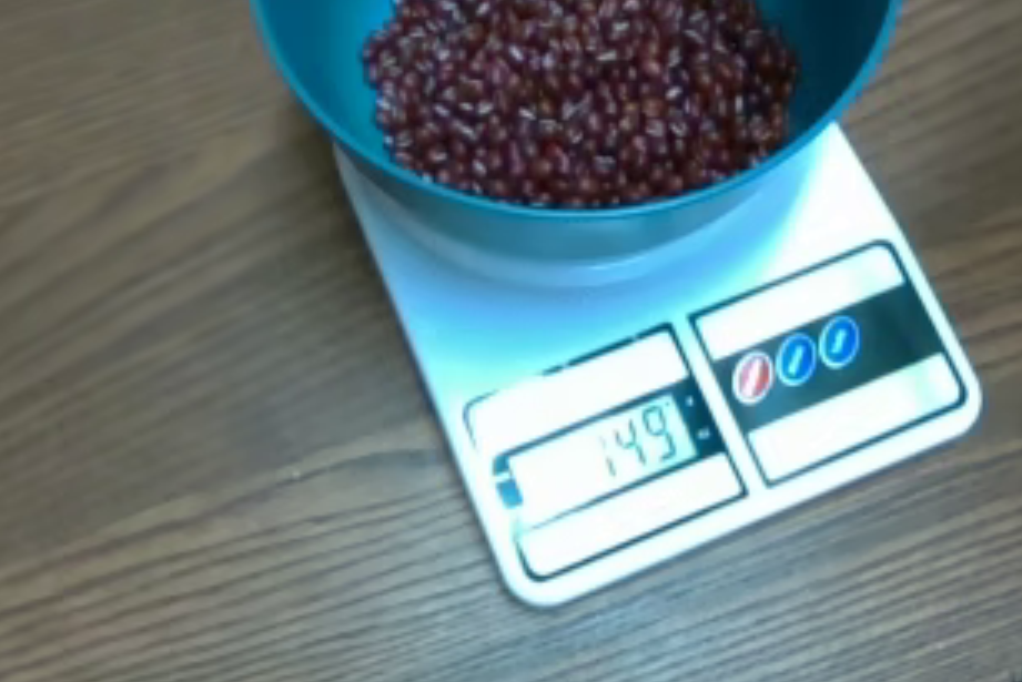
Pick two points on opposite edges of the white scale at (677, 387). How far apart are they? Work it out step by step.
True size ≈ 15.2 cm
Edge pixels: (426, 390), (882, 203)
Apparent size = √((882 − 426)² + (390 − 203)²) = 493 px
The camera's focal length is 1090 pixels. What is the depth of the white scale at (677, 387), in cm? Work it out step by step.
Distance from the camera = focal length × true size / apparent size = 1090 × 15.2 / 493 = 33.6 cm
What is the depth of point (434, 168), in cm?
31.1
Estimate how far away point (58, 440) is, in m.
0.340
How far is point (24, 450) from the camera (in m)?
0.339
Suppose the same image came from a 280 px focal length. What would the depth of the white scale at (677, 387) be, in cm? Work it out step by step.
Distance from the camera = focal length × true size / apparent size = 280 × 15.2 / 493 = 8.6 cm
